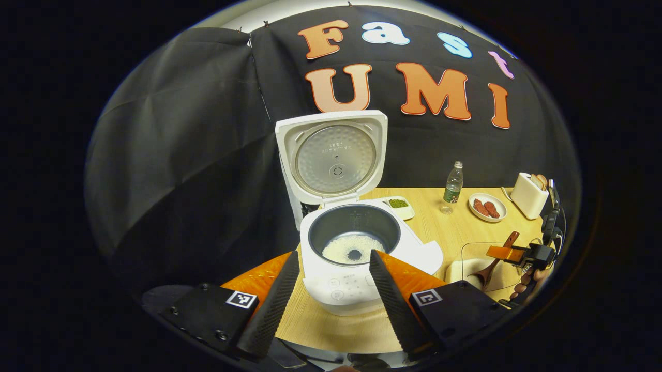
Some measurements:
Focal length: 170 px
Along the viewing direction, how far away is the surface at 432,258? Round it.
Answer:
The depth is 0.22 meters.
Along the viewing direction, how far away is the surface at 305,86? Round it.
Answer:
The depth is 0.74 meters.
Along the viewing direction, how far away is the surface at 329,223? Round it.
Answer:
The depth is 0.44 meters.
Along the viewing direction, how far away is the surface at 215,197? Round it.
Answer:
The depth is 0.56 meters.
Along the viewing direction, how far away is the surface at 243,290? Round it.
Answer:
The depth is 0.07 meters.
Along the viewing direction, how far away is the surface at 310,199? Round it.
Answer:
The depth is 0.43 meters.
